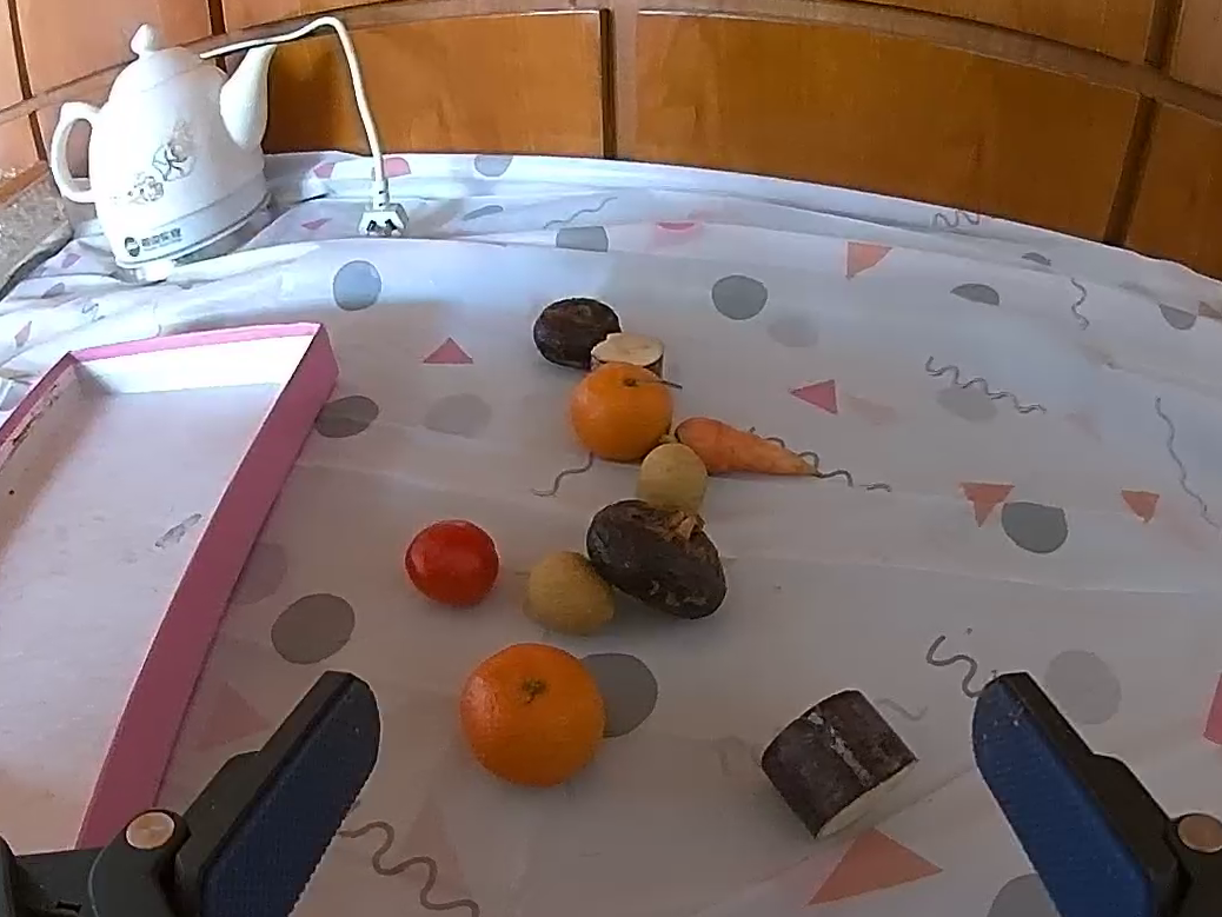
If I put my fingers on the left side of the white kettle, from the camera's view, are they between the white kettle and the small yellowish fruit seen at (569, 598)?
No.

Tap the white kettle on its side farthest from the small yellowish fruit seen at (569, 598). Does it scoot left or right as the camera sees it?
Right.

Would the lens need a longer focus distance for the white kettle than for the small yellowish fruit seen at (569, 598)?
Yes.

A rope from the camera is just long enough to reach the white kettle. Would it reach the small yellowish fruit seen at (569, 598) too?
Yes.

